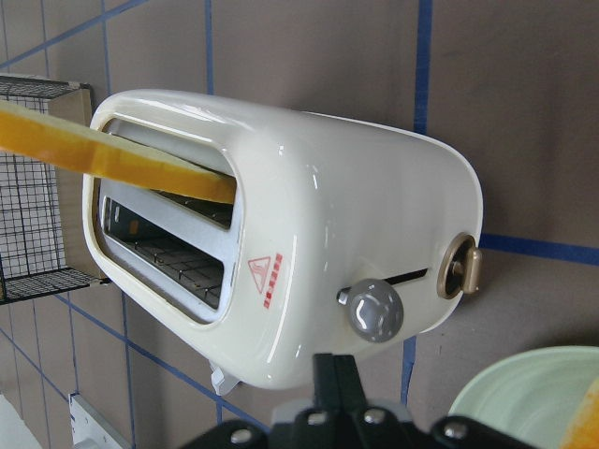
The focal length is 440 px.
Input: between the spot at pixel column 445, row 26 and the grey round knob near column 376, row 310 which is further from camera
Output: spot at pixel column 445, row 26
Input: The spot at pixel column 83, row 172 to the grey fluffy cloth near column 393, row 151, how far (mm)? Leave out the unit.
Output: Not in view.
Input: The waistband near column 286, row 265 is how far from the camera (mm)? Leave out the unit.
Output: Waistband not found.
